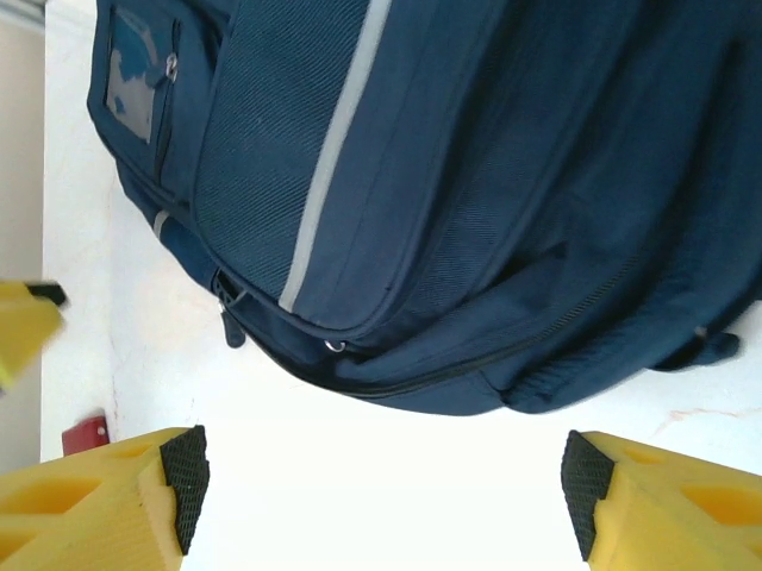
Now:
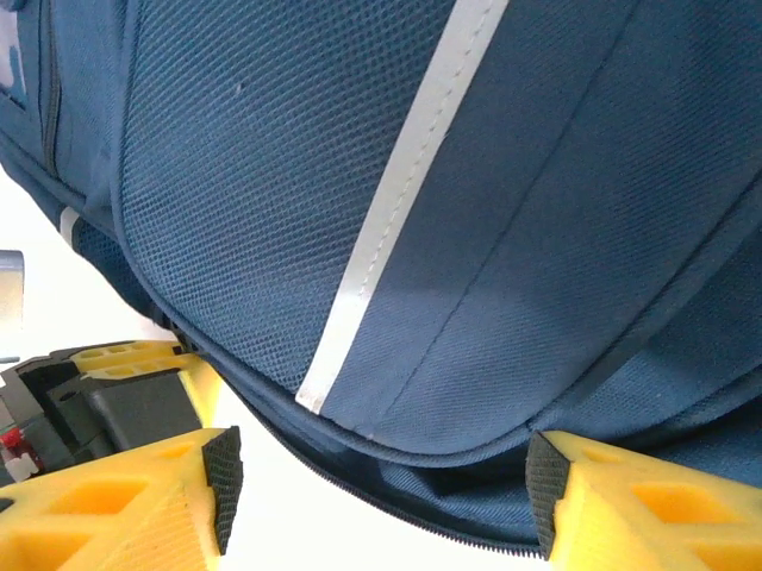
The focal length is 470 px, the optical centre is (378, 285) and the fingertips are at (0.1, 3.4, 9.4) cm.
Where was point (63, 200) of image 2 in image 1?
[160, 200]
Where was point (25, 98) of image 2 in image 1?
[149, 138]
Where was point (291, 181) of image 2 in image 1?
[280, 163]
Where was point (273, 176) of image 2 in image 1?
[272, 163]
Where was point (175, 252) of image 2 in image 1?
[220, 218]
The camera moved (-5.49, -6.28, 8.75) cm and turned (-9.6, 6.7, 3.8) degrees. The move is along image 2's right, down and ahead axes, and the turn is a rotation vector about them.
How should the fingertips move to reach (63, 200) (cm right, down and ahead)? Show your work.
In image 1: (160, 200)
Lens distortion: small
With the camera's turn undone = (160, 200) rotated by (9.6, -6.7, -3.8) degrees = (68, 125)
Parallax in y = 125 - 200 = -75 px
Pixels from centre = 125 - 285 = -160 px
Depth = (focal length × move down - pixels from centre × move ahead) / parallax = (470 × (-6.28) - (-160) × 8.75) / (-75) = (-2951.6 - (-1400)) / (-75) = -1551.6 / (-75) = 20.7 cm
Right of the camera ≈ -14.1 cm
Down from the camera ≈ -3.8 cm
From the fingertips = (right, down, depth) - fingertips = (-14.1, -3.8, 20.7) - (0.1, 3.4, 9.4) = (-14.2, -7.2, 11.3) cm
If I closed now, would that point be between the fingertips? no
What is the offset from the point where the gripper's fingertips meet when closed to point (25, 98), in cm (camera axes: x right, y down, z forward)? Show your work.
In image 1: (149, 138)
Lens distortion: small
With the camera's turn undone = (149, 138) rotated by (9.6, -6.7, -3.8) degrees = (43, 52)
Parallax in y = 52 - 98 = -46 px
Pixels from centre = 52 - 285 = -233 px
Depth = (focal length × move down - pixels from centre × move ahead) / parallax = (470 × (-6.28) - (-233) × 8.75) / (-46) = (-2951.6 - (-2038.75)) / (-46) = -912.85 / (-46) = 19.8 cm
Right of the camera ≈ -15.1 cm
Down from the camera ≈ -8.0 cm
From the fingertips = (right, down, depth) - fingertips = (-15.1, -8.0, 19.8) - (0.1, 3.4, 9.4) = (-15.2, -11.4, 10.4) cm
If I closed now, would that point be between the fingertips? no
